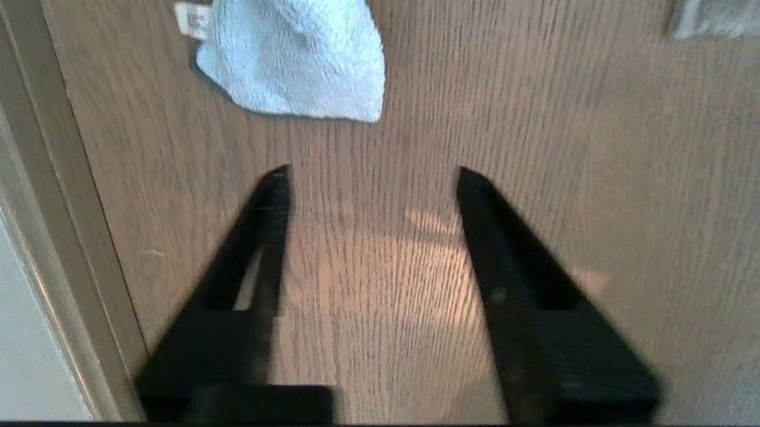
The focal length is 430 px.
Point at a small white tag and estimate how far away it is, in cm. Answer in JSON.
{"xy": [192, 18], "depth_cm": 27.7}
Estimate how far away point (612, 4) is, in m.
0.255
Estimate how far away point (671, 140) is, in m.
0.292
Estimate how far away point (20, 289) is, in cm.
29.4
